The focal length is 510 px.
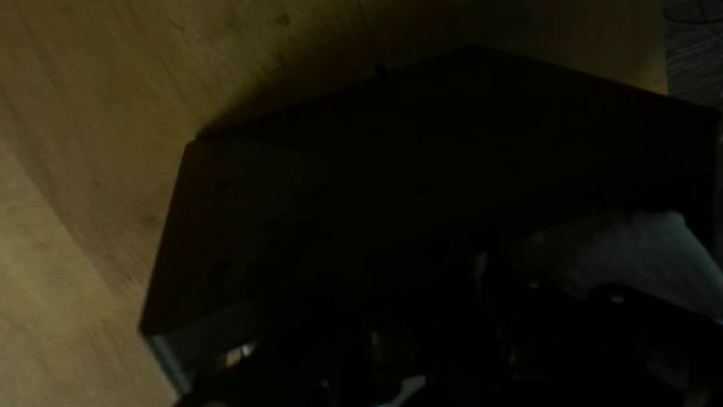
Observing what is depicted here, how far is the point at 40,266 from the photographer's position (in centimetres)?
22.9

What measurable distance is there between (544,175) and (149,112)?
16.6cm

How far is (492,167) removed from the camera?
4.87 inches

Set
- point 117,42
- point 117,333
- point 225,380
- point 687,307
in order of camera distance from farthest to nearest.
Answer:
point 117,333 > point 117,42 > point 687,307 > point 225,380

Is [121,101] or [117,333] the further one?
[117,333]

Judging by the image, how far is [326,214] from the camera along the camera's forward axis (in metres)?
0.125

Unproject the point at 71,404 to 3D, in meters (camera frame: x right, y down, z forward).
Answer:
(-0.146, 0.101, 0.261)

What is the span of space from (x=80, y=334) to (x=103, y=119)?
10.8cm

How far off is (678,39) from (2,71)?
142.4 cm

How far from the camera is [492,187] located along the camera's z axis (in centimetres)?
11.5

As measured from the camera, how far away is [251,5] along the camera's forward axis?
20.5cm

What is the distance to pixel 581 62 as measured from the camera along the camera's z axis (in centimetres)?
24.7

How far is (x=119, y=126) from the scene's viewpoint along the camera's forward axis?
0.212 metres

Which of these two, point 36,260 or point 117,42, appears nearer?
point 117,42

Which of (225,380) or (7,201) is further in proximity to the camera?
(7,201)

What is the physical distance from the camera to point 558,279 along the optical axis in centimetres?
13.7

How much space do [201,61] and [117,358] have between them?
6.05 inches

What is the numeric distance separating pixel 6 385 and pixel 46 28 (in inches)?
6.73

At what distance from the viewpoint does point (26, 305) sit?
23.5 cm

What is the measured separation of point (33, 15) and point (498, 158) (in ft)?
0.585

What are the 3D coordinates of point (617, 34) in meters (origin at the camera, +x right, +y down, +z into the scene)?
(0.125, -0.083, 0.245)

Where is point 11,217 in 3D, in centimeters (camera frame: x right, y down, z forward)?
(-14.8, 0.6, 21.8)

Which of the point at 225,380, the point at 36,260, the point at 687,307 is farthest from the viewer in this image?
the point at 36,260
